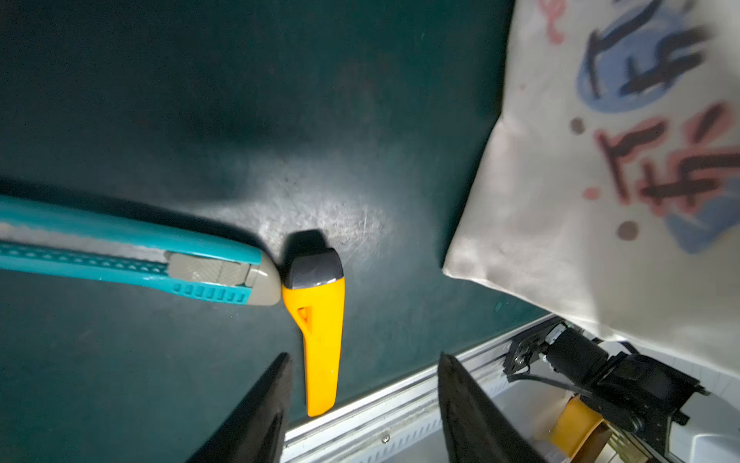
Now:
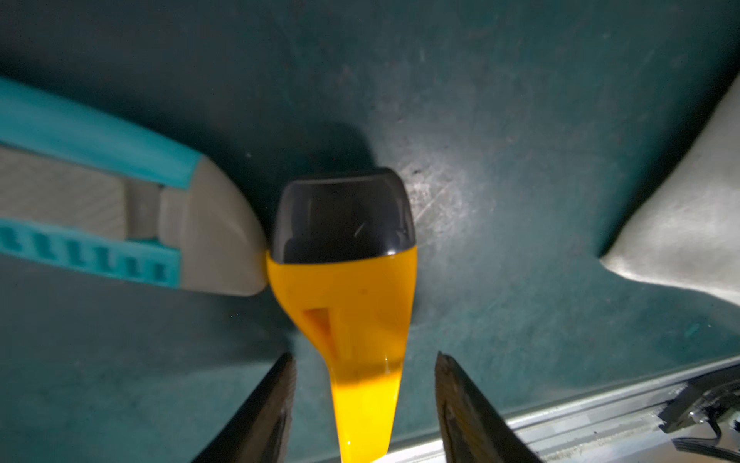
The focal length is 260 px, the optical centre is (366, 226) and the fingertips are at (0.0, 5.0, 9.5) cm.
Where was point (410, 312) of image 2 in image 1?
[343, 309]
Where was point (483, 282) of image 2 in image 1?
[380, 290]
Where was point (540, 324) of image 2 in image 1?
[414, 310]
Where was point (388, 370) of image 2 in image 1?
[335, 342]
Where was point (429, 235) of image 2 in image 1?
[350, 269]
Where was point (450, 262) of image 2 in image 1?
[362, 281]
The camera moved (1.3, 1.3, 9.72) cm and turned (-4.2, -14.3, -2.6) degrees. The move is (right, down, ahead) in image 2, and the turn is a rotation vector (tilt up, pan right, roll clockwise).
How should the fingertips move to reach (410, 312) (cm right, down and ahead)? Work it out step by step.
Same point in image 1: (343, 309)
Lens distortion: small, but non-square pixels can throw off triangulation
Estimated depth ≈ 7.7 cm
Right of the camera = (x − centre x) × depth ÷ focal length = (410 − 366) × 7.7 ÷ 260 = 1.3 cm
Down from the camera = (y − centre y) × depth ÷ focal length = (312 − 226) × 7.7 ÷ 260 = 2.5 cm
Offset = (right, down, depth) − fingertips = (1.3, 2.5, 7.7) − (0.0, 5.0, 9.5) = (1.3, -2.5, -1.8) cm
Is that point where the fingertips would close? no
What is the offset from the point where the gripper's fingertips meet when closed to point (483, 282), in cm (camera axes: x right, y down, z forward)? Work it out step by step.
Same point in image 1: (380, 290)
Lens distortion: small
Without the rotation = (380, 290) rotated by (4.2, 14.3, 2.6) degrees = (444, 274)
Shift in x = 444 − 483 = -39 px
Pixels from centre = 444 − 366 = 78 px
Depth = (focal length × move right − pixels from centre × move ahead) ÷ shift = (260 × 1.3 − 78 × 9.72) ÷ (-39) = (338 − 758.16) ÷ (-39) = -420.16 ÷ (-39) = 10.8 cm
Right of the camera = (x − centre x) × depth ÷ focal length = (483 − 366) × 10.8 ÷ 260 = 4.9 cm
Down from the camera = (y − centre y) × depth ÷ focal length = (282 − 226) × 10.8 ÷ 260 = 2.3 cm
Offset = (right, down, depth) − fingertips = (4.9, 2.3, 10.8) − (0.0, 5.0, 9.5) = (4.9, -2.7, 1.3) cm
Is that point where the fingertips would close? no
